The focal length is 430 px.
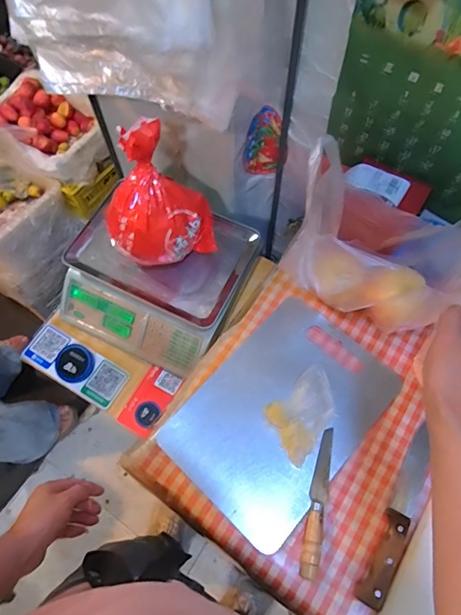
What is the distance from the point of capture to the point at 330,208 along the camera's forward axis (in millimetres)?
554

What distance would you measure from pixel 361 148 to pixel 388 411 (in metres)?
0.45

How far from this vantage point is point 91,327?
895mm

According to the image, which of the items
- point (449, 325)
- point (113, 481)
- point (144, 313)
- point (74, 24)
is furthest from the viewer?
point (113, 481)

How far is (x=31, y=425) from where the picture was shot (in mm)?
1217

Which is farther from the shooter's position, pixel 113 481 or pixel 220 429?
pixel 113 481

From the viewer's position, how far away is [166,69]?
0.57m

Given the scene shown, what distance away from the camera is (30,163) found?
1.27 meters

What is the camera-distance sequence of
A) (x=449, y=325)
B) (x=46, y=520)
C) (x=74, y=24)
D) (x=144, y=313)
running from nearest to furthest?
(x=449, y=325) → (x=46, y=520) → (x=74, y=24) → (x=144, y=313)

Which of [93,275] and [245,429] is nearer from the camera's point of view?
[245,429]

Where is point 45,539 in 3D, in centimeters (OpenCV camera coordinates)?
(-21.2, 26.6, 48.8)

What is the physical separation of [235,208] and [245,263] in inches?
9.04

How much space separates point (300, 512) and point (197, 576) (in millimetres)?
865

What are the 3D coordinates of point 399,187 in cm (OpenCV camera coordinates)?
(27.9, -19.7, 69.9)

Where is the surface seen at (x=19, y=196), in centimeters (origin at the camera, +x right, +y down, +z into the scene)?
(-64.6, -34.0, 130.1)

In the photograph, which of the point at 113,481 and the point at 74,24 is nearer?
the point at 74,24

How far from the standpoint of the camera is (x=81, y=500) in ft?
1.84

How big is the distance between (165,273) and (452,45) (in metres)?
0.58

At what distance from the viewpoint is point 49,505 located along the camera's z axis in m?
0.51

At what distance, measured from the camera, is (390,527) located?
587 millimetres

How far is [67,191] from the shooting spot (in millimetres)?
1263

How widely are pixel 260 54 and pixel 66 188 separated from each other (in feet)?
2.55

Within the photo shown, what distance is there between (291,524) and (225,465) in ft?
0.40
